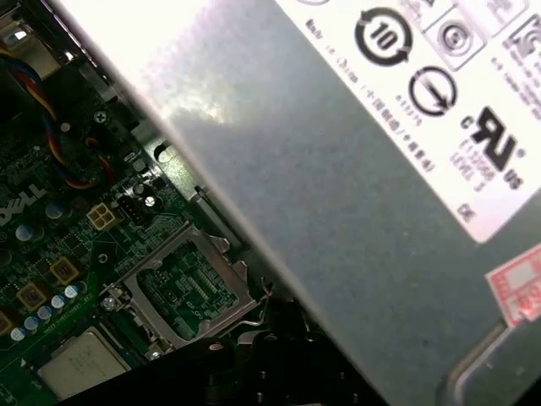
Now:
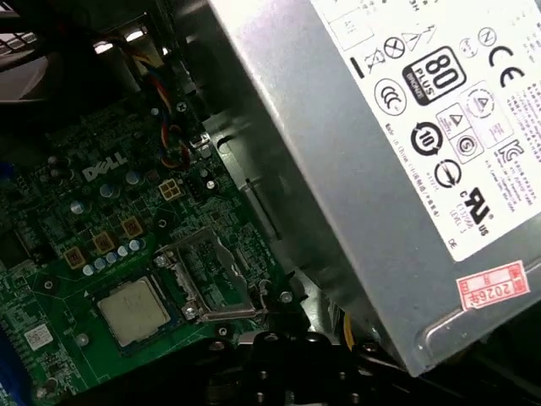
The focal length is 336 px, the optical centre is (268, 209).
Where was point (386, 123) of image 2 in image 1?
[307, 20]
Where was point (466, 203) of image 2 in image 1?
[474, 137]
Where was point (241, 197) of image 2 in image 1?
[192, 209]
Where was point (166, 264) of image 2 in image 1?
[116, 306]
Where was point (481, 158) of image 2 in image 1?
[484, 56]
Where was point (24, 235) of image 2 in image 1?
out of view
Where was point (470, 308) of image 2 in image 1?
[520, 320]
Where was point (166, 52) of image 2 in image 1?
[71, 57]
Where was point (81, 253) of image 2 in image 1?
[5, 315]
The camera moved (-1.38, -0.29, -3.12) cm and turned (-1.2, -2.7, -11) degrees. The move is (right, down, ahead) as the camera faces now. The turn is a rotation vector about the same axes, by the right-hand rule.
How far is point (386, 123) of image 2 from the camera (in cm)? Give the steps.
In image 1: (307, 20)
Lens distortion: small
Corrected for the turn = (307, 20) rotated by (1.2, 2.7, 11) degrees = (361, 22)
Disparity in y = 22 - 123 = -101 px
Pixels from centre = 22 - 209 = -187 px
Depth = (focal length * move down - pixels from centre * move ahead) / disparity = (336 * (-0.29) - (-187) * (-3.12)) / (-101) = (-97.44 - 583.44) / (-101) = -680.88 / (-101) = 6.7 cm
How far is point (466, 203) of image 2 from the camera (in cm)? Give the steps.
In image 1: (474, 137)
Lens distortion: small
Corrected for the turn = (474, 137) rotated by (1.2, 2.7, 11) degrees = (508, 171)
Disparity in x = 508 - 466 = 42 px
Pixels from centre = 508 - 268 = 240 px
Depth = (focal length * move right - pixels from centre * move ahead) / disparity = (336 * (-1.38) - 240 * (-3.12)) / 42 = (-463.68 - (-748.8)) / 42 = 285.12 / 42 = 6.8 cm
